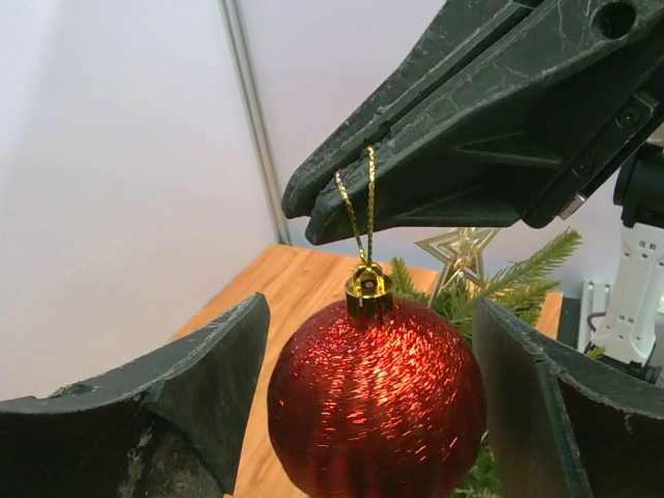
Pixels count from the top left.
gripper to the gold star at pixel (455,254): go left or go right?
1: right
2: left
1: right

How far should I advance the hand so its fingertips are level with the gold star at pixel (455,254)?
1: 24.0 cm
2: 11.4 cm
2: 11.4 cm

Give the straight-line distance between the ball at pixel (377,410) and the tool tip.
1: 9.6 cm
2: 5.1 cm
2: 5.1 cm

